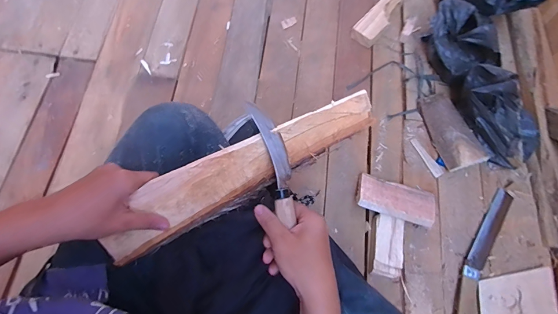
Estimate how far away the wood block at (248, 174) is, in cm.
42.1
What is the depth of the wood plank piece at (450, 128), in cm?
71.9
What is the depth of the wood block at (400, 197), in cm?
65.4
